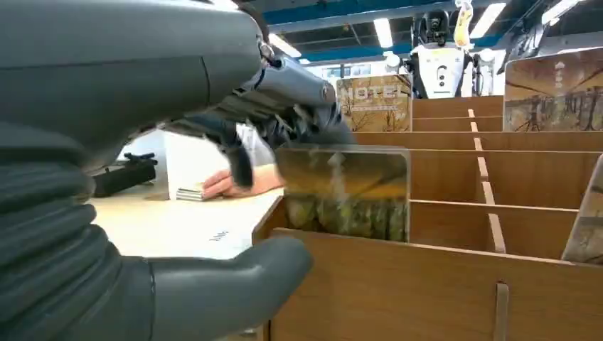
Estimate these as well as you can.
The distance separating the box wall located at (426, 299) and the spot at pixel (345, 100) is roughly 14.7 cm.
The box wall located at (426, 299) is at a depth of 11.5 cm.
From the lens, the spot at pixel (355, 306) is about 12.7 cm away.
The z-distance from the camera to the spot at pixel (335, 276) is 12.8 cm.
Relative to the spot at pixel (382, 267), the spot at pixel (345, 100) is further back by 10.0 cm.
